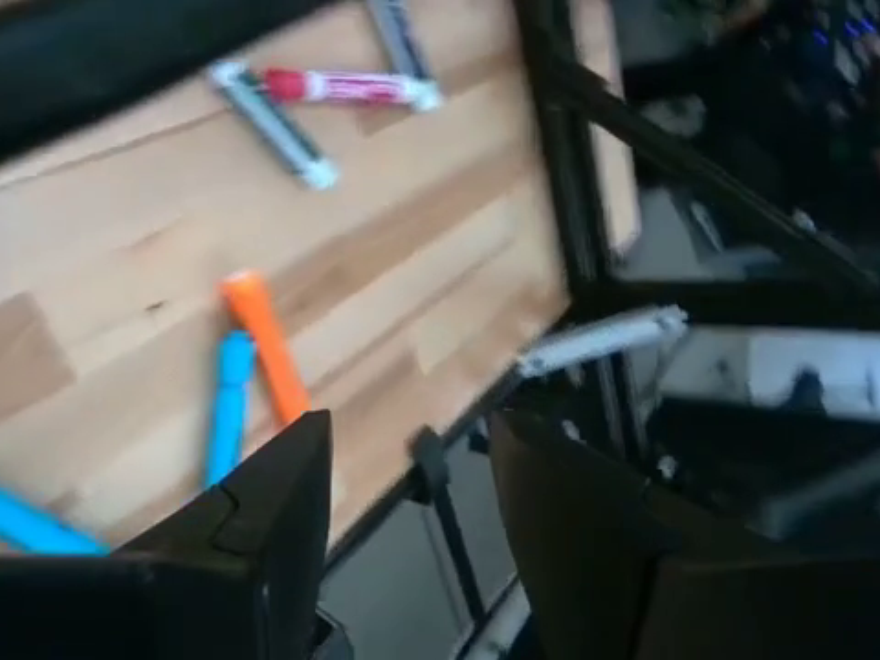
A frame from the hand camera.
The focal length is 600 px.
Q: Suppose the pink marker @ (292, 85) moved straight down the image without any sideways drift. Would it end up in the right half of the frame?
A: no
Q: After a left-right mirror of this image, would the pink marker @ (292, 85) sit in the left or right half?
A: right
